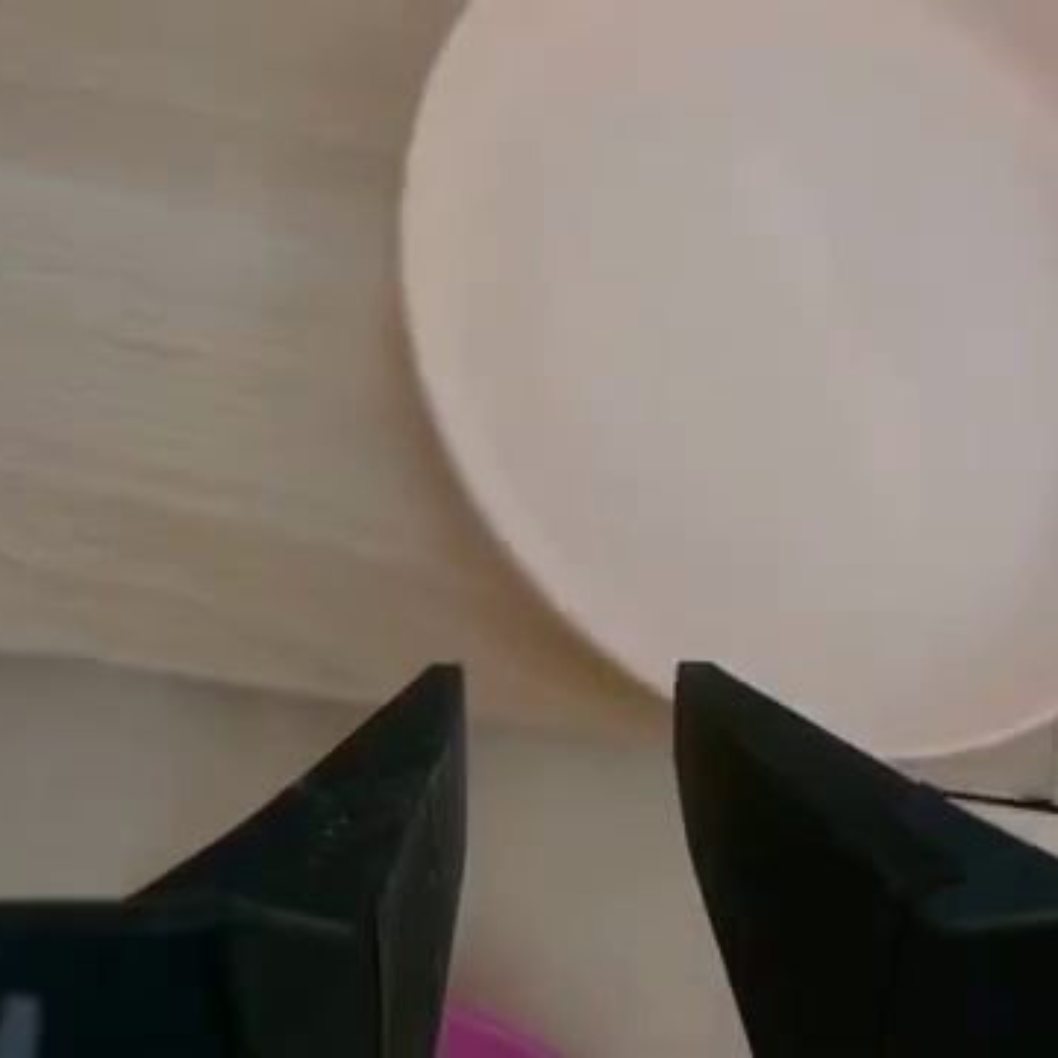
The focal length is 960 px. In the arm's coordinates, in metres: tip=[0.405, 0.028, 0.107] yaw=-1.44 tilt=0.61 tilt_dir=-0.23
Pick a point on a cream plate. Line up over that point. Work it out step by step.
Cream plate: pixel (821, 354)
Spot straight below the gripper: (460, 708)
Error right in the image ≈ 0.075 m
Error up in the image ≈ 0.074 m
Image right, in the arm's axes = (cos(yaw), sin(yaw)) = (cos(-1.44), sin(-1.44)) = (0.130, -0.991)
Image up, in the arm's axes = (-sin(yaw), cos(yaw)) = (0.991, 0.130)
Move = error right × image right + error up × image up = 0.075 × (0.130, -0.991) + 0.074 × (0.991, 0.130) = (0.083, -0.065) m
Goal = tip + move = (0.405, 0.028) + (0.083, -0.065) = (0.488, -0.037) m
Distance to move = √(0.083² + (-0.065)²) = 0.105 m
Lined up to begin with (within 0.02 m)? 0.105 ≥ 0.02, so no
